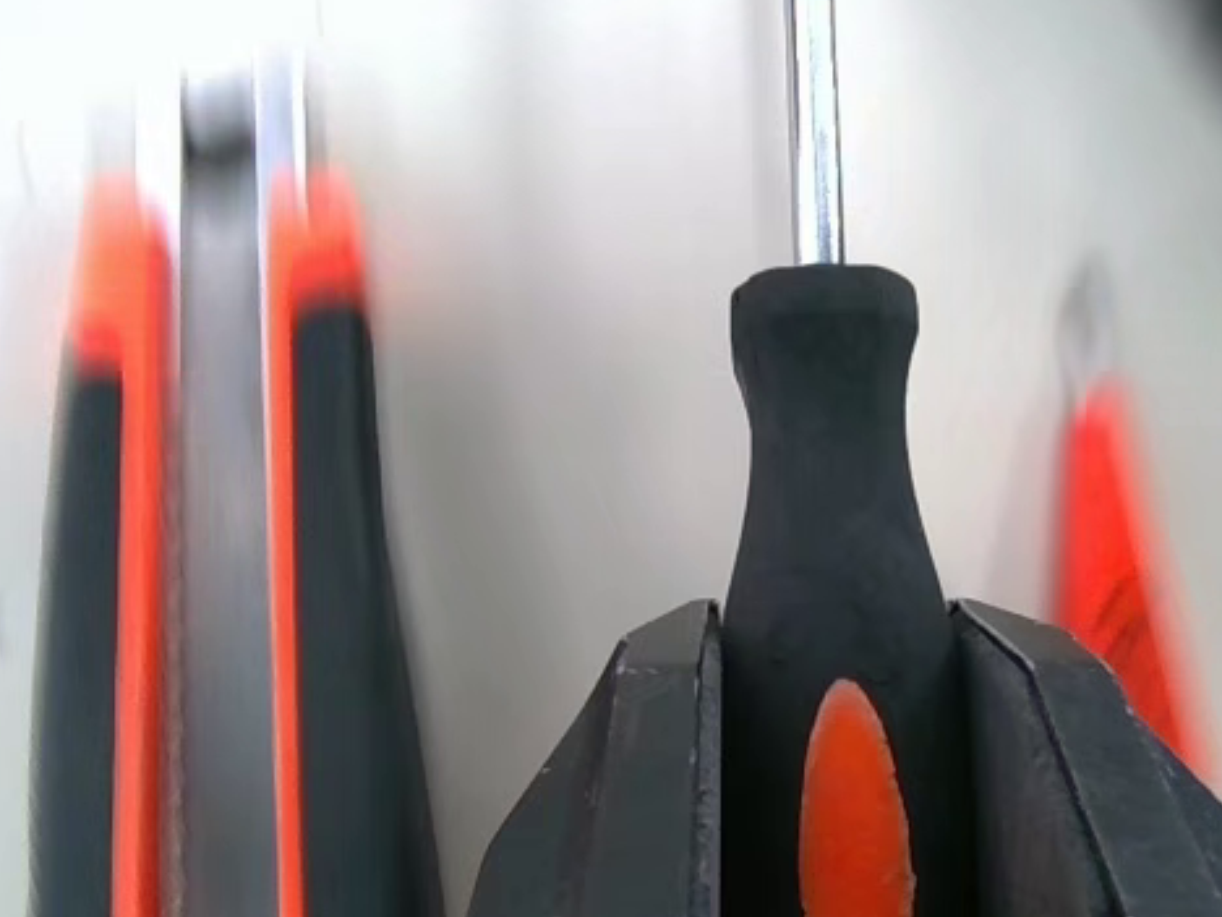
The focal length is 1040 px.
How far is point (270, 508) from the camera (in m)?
0.112
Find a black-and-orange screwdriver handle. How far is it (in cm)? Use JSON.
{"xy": [353, 816], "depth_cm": 10.5}
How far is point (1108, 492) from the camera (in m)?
0.130
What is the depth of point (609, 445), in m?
0.129
